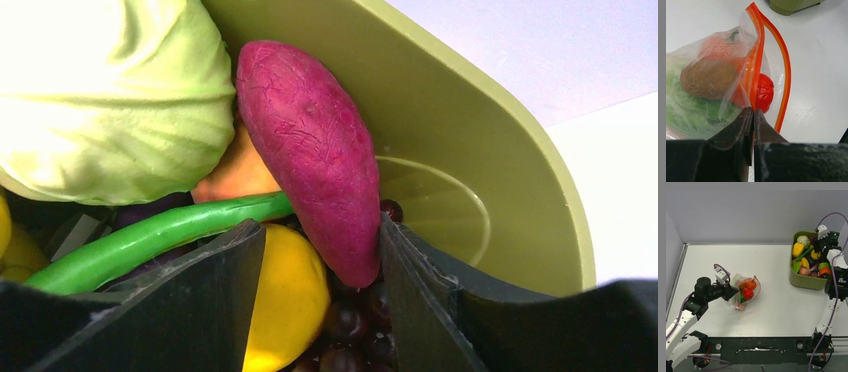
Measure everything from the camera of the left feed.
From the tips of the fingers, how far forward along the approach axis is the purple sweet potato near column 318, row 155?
0.008 metres
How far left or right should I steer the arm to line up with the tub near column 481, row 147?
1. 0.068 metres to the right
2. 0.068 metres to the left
1
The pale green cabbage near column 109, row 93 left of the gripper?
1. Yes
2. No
1
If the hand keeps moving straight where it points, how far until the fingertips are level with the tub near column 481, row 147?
0.021 metres
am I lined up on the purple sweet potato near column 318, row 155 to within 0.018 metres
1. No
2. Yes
1
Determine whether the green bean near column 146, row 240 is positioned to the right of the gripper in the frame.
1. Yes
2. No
2
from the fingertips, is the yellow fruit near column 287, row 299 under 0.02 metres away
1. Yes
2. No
2
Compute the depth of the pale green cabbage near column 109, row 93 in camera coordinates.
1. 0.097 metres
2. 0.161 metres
1
